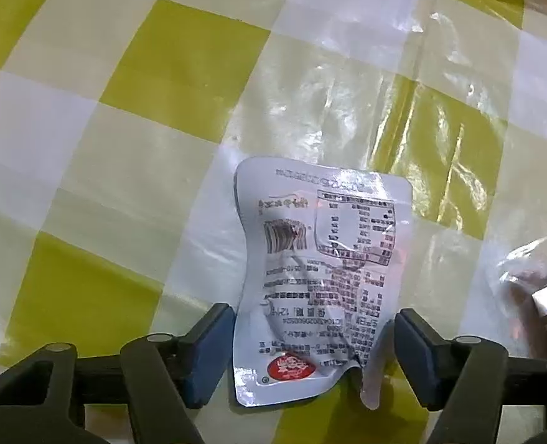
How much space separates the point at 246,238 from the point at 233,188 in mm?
19

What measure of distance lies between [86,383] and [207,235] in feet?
0.270

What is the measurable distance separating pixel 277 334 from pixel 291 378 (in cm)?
1.6

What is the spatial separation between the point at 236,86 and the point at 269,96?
0.014 m

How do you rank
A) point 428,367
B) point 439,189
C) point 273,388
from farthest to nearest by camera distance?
1. point 439,189
2. point 273,388
3. point 428,367

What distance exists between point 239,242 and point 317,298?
35 mm

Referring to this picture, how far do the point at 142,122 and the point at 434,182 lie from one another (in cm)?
11.8

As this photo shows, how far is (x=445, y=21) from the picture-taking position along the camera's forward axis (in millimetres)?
192

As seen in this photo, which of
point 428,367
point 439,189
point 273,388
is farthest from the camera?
point 439,189

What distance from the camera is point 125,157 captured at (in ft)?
0.566

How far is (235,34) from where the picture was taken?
0.185 m

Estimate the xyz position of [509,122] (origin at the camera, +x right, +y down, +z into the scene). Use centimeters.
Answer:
(10.3, -4.4, 18.2)

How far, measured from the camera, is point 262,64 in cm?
18.3

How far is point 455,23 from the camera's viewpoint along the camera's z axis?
0.192 meters

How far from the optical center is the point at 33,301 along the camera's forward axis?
0.522ft

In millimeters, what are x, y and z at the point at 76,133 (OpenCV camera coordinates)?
(-80, -35, 173)

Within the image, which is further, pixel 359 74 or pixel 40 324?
pixel 359 74

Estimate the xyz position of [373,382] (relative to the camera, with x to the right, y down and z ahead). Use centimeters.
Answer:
(3.4, 5.7, 15.5)

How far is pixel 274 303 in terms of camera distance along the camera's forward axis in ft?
0.519

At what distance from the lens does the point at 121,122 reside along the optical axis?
175 millimetres

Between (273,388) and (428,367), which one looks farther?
(273,388)

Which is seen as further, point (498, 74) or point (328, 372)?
point (498, 74)

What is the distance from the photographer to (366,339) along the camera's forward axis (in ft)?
0.508
